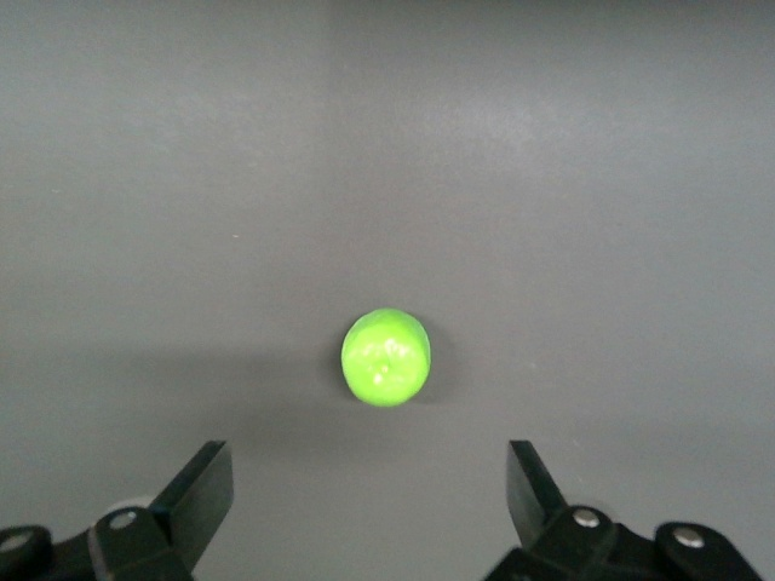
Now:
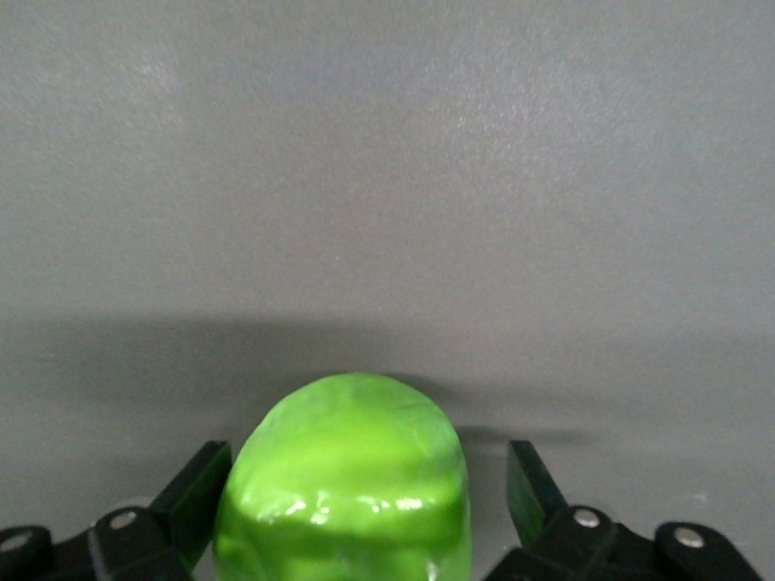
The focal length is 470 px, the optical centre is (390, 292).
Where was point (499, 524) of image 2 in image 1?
[443, 378]
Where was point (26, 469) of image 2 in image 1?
[249, 353]
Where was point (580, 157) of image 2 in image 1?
[472, 227]
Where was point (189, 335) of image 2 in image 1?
[316, 298]
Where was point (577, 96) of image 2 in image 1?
[470, 203]
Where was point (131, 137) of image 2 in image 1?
[295, 221]
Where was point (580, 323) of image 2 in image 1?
[474, 293]
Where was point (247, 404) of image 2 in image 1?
[339, 326]
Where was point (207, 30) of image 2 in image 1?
[326, 180]
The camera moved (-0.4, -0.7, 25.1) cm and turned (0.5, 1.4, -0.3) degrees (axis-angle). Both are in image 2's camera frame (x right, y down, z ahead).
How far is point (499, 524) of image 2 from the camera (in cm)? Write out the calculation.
Match in image 1: (443, 378)
Lens distortion: small
With the camera's turn undone = (443, 378) rotated by (-0.5, -1.4, 0.3) degrees = (431, 382)
Parallax in y = 382 - 524 = -142 px
Pixels from centre = 382 - 292 = 90 px
Depth = (focal length * move down - pixels from centre * move ahead) / parallax = (470 * (-0.7) - 90 * 25.1) / (-142) = (-329 - 2259) / (-142) = -2588 / (-142) = 18.2 cm
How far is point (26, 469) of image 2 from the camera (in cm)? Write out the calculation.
Match in image 1: (249, 353)
Lens distortion: small
With the camera's turn undone = (249, 353) rotated by (-0.5, -1.4, 0.3) degrees = (236, 357)
Parallax in x = 236 - 26 = 210 px
Pixels from centre = 236 - 390 = -154 px
Depth = (focal length * move right - pixels from centre * move ahead) / parallax = (470 * (-0.4) - (-154) * 25.1) / 210 = (-188 - (-3865.4)) / 210 = 3677.4 / 210 = 17.5 cm
